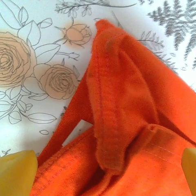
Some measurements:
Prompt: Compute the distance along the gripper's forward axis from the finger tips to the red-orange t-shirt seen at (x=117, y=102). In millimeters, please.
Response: 25 mm.

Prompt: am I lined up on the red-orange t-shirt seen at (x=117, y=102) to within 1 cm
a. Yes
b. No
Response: b. No

